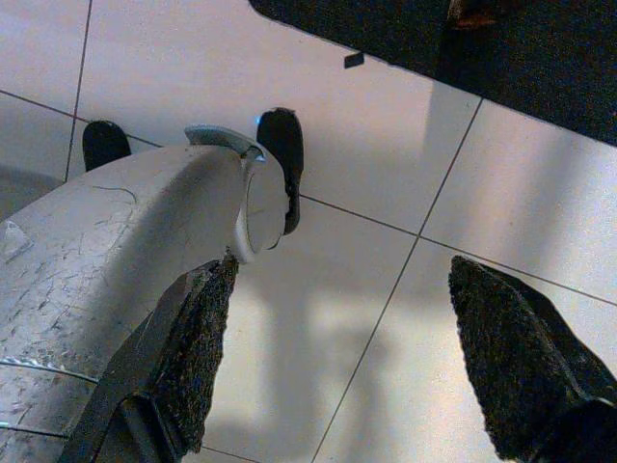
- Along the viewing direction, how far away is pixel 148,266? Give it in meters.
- 0.12 m from the camera.
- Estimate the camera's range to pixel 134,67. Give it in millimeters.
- About 584 mm.
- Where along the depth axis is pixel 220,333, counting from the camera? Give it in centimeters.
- I'd estimate 10 cm.
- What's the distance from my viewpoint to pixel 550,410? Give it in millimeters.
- The depth is 70 mm.
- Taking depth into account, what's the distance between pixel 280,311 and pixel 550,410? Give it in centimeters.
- I get 64 cm.
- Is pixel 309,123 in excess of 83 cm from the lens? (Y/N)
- N.
